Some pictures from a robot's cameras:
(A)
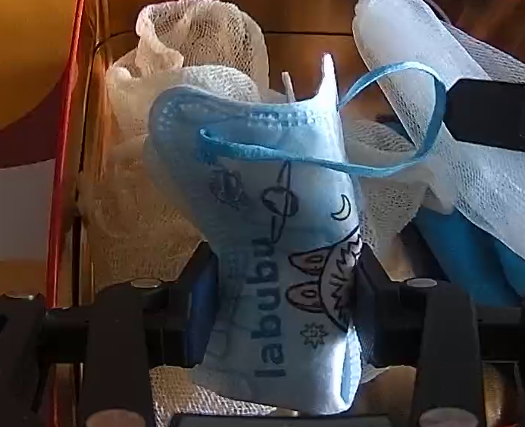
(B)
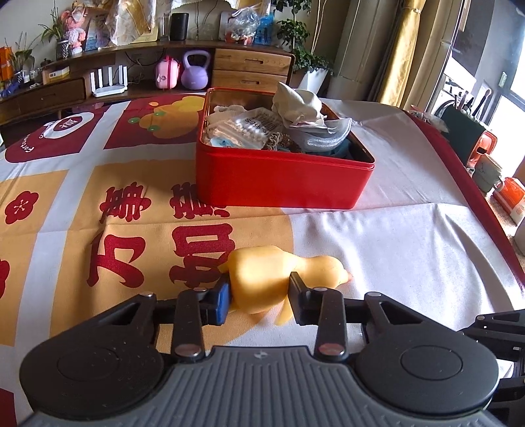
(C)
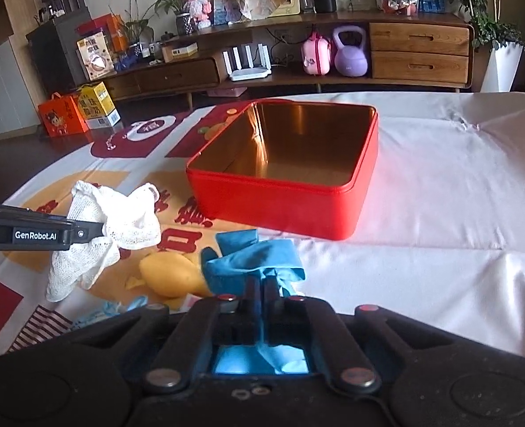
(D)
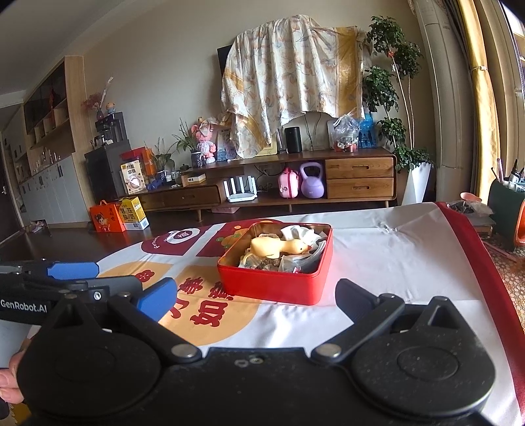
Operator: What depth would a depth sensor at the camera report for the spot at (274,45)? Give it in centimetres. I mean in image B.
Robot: 148.8 cm.
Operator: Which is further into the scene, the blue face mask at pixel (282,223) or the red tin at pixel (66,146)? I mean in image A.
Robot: The red tin.
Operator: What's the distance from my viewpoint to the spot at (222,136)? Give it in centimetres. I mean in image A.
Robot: 12.8 cm.
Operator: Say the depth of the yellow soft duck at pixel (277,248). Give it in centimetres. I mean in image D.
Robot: 44.9 cm.
